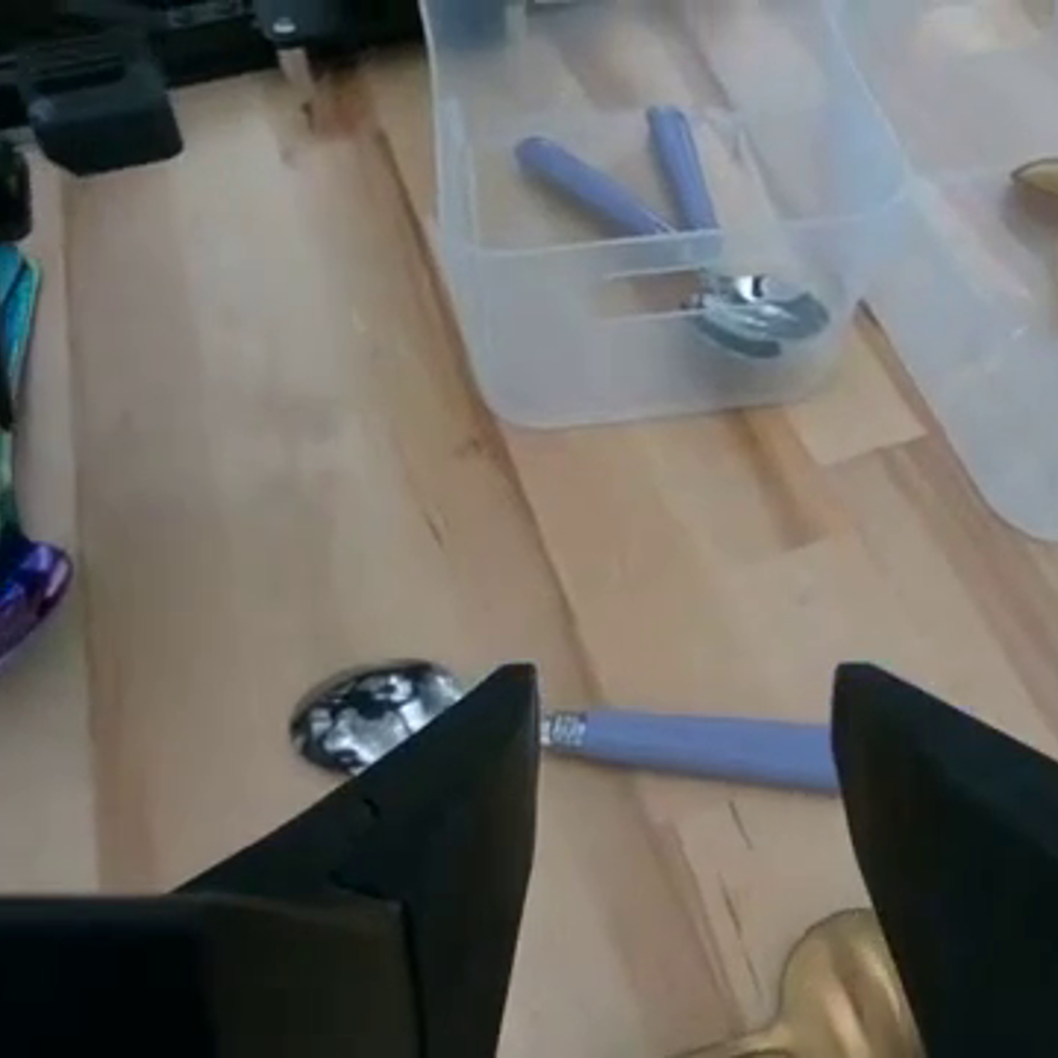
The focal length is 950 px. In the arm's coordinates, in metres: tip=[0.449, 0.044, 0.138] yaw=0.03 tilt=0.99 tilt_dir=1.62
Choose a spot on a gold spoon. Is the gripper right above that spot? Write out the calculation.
Gold spoon: pixel (841, 959)
Going straight down, the gripper lands at: (673, 975)
Error right in the picture ≈ 0.038 m
Error up in the picture ≈ 0.000 m
Picture right, in the arm's axes = (cos(yaw), sin(yaw)) = (cos(0.03), sin(0.03)) = (1.000, 0.030)
Picture up, in the arm's axes = (-sin(yaw), cos(yaw)) = (-0.030, 1.000)
Move = error right · picture right + error up · picture up = 0.038 · (1.000, 0.030) + 0.000 · (-0.030, 1.000) = (0.038, 0.001) m
Target = tip + move = (0.449, 0.044) + (0.038, 0.001) = (0.487, 0.045) m
Distance to move = √(0.038² + 0.001²) = 0.038 m
Lined up (within 0.02 m)? 0.038 ≥ 0.02, so no
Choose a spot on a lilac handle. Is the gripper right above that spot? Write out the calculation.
Lilac handle: pixel (548, 163)
Going straight down, the gripper lands at: (673, 975)
Error right in the picture ≈ -0.041 m
Error up in the picture ≈ 0.309 m
Picture right, in the arm's axes = (cos(yaw), sin(yaw)) = (cos(0.03), sin(0.03)) = (1.000, 0.030)
Picture up, in the arm's axes = (-sin(yaw), cos(yaw)) = (-0.030, 1.000)
Move = error right · picture right + error up · picture up = -0.041 · (1.000, 0.030) + 0.309 · (-0.030, 1.000) = (-0.050, 0.308) m
Target = tip + move = (0.449, 0.044) + (-0.050, 0.308) = (0.399, 0.352) m
Distance to move = √((-0.050)² + 0.308²) = 0.312 m
Lined up (within 0.02 m)? 0.312 ≥ 0.02, so no
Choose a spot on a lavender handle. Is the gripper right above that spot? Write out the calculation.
Lavender handle: pixel (718, 747)
Going straight down, the gripper lands at: (673, 975)
Error right in the picture ≈ 0.014 m
Error up in the picture ≈ 0.055 m
Picture right, in the arm's axes = (cos(yaw), sin(yaw)) = (cos(0.03), sin(0.03)) = (1.000, 0.030)
Picture up, in the arm's axes = (-sin(yaw), cos(yaw)) = (-0.030, 1.000)
Move = error right · picture right + error up · picture up = 0.014 · (1.000, 0.030) + 0.055 · (-0.030, 1.000) = (0.012, 0.055) m
Target = tip + move = (0.449, 0.044) + (0.012, 0.055) = (0.461, 0.099) m
Distance to move = √(0.012² + 0.055²) = 0.056 m
Lined up (within 0.02 m)? 0.056 ≥ 0.02, so no
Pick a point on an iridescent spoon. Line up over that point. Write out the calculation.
Iridescent spoon: pixel (1, 598)
Going straight down, the gripper lands at: (673, 975)
Error right in the picture ≈ -0.187 m
Error up in the picture ≈ 0.094 m
Picture right, in the arm's axes = (cos(yaw), sin(yaw)) = (cos(0.03), sin(0.03)) = (1.000, 0.030)
Picture up, in the arm's axes = (-sin(yaw), cos(yaw)) = (-0.030, 1.000)
Move = error right · picture right + error up · picture up = -0.187 · (1.000, 0.030) + 0.094 · (-0.030, 1.000) = (-0.190, 0.088) m
Target = tip + move = (0.449, 0.044) + (-0.190, 0.088) = (0.259, 0.132) m
Distance to move = √((-0.190)² + 0.088²) = 0.209 m
Lined up before the move (within 0.02 m)? 0.209 ≥ 0.02, so no
